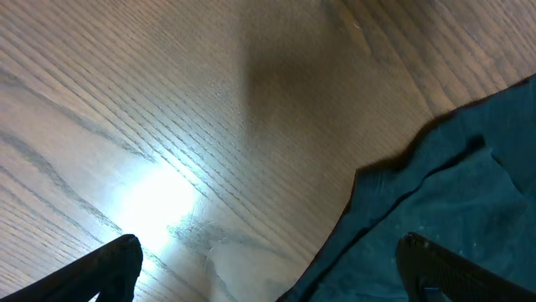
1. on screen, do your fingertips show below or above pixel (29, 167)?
below
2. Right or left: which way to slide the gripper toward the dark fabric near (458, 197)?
right
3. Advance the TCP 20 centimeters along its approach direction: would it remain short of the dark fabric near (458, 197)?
nope
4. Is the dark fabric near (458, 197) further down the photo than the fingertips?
nope
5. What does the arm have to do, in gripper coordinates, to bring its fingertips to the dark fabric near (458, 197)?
18.0 centimeters to the right; 8.0 centimeters down; 14.1 centimeters forward
